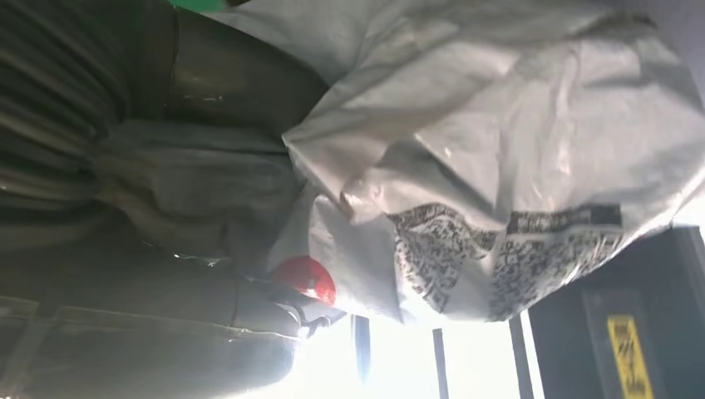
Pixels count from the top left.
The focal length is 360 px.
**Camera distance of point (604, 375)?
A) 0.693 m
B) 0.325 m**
B) 0.325 m

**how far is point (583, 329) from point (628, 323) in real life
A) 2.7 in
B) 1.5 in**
B) 1.5 in

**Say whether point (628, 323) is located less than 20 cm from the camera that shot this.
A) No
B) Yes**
A) No

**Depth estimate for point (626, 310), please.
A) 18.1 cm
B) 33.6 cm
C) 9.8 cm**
B) 33.6 cm

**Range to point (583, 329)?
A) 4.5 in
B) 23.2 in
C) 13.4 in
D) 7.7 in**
C) 13.4 in

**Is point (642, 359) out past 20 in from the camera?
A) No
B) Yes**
A) No

